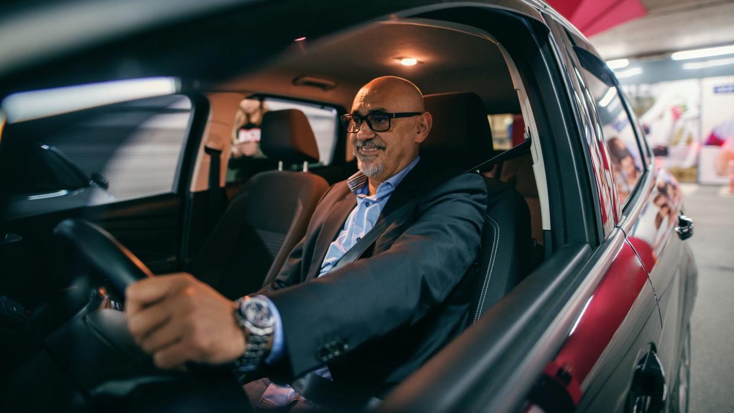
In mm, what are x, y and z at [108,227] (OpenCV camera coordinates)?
(-1430, 118, 2568)

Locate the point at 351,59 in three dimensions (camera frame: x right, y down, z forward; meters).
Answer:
(-0.10, -0.95, 3.00)

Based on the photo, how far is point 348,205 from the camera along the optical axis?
6.20 feet

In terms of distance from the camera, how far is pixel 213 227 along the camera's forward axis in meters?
3.40

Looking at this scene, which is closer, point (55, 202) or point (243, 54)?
point (243, 54)

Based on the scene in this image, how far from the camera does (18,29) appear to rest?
373mm

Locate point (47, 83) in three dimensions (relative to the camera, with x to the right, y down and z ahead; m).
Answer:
(-0.27, -0.11, 0.40)

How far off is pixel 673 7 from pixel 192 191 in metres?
8.45

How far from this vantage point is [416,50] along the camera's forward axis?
2717 millimetres

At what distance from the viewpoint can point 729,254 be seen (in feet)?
17.4

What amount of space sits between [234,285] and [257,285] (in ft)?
0.41

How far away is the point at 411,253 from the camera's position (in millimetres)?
1191

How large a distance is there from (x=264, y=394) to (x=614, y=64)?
13.5m

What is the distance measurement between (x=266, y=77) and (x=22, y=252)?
1.70 m

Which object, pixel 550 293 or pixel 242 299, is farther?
pixel 550 293

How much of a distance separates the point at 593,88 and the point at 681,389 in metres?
1.33

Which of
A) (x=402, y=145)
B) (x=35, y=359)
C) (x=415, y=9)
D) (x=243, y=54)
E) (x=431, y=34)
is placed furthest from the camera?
(x=431, y=34)

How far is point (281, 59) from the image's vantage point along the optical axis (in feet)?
1.72

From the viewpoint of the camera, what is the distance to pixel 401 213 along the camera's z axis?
5.14ft

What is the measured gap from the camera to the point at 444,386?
68 cm

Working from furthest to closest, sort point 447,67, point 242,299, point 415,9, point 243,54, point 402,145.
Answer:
point 447,67 → point 402,145 → point 242,299 → point 415,9 → point 243,54

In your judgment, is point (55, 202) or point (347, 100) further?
point (347, 100)

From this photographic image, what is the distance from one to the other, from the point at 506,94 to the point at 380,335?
234 centimetres
